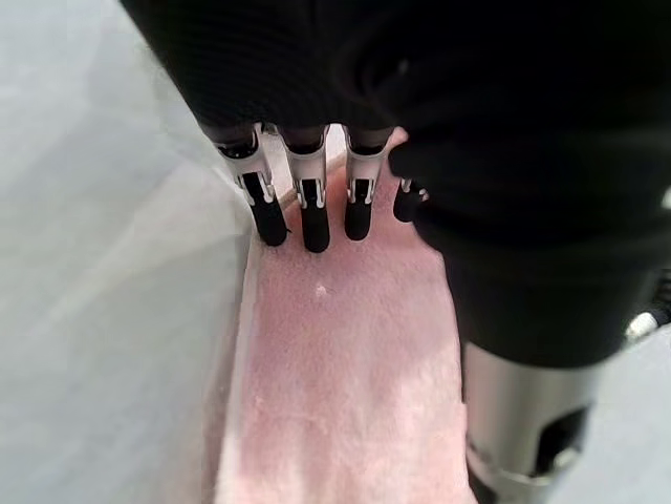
the point at x=407, y=174 camera depth: 68mm.
excess range of the point at x=232, y=290 relative to the point at x=88, y=139: 50mm.
greater camera distance (the point at x=407, y=253, the point at x=70, y=226): The point at x=407, y=253.
the point at x=283, y=298 camera range: 197mm.
